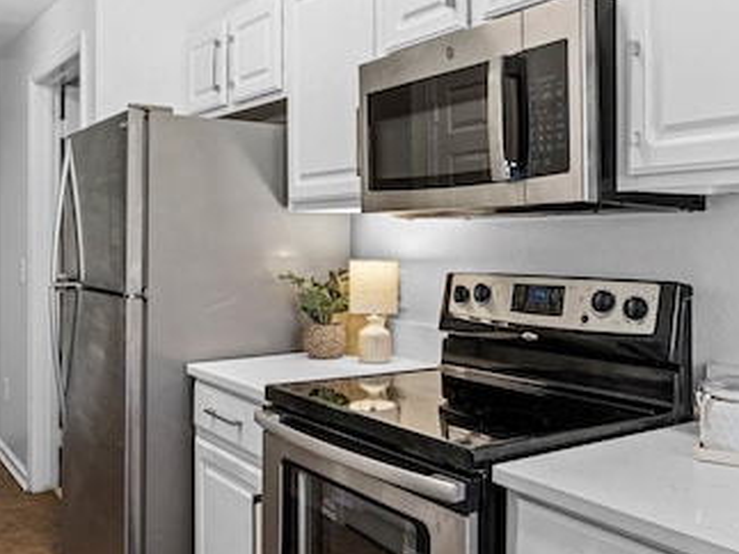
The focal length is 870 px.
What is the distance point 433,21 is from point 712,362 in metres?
0.97

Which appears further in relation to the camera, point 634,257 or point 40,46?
point 40,46

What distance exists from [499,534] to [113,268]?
4.97 feet

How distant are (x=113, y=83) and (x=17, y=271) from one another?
65.6 inches

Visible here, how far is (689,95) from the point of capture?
1.45 m

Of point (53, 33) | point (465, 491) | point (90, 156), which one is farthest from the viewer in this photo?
point (53, 33)

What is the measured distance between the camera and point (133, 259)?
2439 mm

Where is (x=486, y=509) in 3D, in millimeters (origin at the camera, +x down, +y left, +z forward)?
(380, -192, 1458)

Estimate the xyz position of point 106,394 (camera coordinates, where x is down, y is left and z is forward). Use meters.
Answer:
(0.35, 0.79, 2.63)

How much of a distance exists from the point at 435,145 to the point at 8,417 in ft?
11.6

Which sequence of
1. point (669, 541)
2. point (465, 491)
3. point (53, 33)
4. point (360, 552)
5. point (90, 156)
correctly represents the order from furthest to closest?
point (53, 33) → point (90, 156) → point (360, 552) → point (465, 491) → point (669, 541)

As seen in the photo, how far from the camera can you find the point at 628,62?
5.16ft

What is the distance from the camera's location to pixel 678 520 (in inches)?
46.5

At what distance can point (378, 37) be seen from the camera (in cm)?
220

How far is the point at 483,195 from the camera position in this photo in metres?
1.80

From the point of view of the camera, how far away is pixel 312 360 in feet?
8.51

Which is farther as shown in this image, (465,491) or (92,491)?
(92,491)

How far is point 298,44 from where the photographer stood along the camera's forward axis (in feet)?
8.30

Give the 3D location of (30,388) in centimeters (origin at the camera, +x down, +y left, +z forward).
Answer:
(52, 159, 411)

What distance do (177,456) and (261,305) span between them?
0.50m

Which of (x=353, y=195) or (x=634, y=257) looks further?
(x=353, y=195)

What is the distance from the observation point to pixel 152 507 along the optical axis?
2.53m

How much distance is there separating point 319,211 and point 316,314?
0.35m
